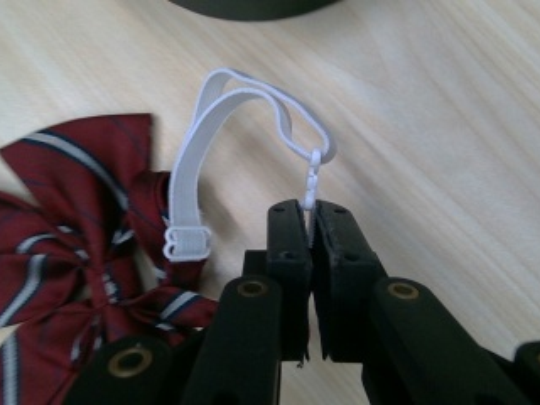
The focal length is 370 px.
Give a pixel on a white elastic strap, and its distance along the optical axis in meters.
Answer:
(186, 184), 0.115 meters

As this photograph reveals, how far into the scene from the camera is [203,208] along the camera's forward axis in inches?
5.81

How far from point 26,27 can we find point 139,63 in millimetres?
55

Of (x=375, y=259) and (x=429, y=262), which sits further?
(x=429, y=262)

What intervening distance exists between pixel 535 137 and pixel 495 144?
15 mm

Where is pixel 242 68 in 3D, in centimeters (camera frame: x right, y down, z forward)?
(-1.1, -5.4, 14.8)

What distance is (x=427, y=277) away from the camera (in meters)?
0.138

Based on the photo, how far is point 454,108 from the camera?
13.9 cm

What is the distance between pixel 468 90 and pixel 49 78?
0.171 metres

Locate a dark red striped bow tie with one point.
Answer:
(39, 245)

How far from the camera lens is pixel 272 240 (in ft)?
0.277

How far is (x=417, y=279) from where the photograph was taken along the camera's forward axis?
13.8 centimetres

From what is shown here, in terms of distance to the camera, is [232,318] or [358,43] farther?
[358,43]

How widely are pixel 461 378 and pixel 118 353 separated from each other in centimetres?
4.9

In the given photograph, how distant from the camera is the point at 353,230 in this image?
8.7 centimetres

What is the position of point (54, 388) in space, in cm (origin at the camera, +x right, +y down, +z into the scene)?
(-8.7, 7.5, 14.7)

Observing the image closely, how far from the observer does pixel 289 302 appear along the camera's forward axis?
76mm

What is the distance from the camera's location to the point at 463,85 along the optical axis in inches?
5.49

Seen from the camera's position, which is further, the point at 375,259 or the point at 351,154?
the point at 351,154
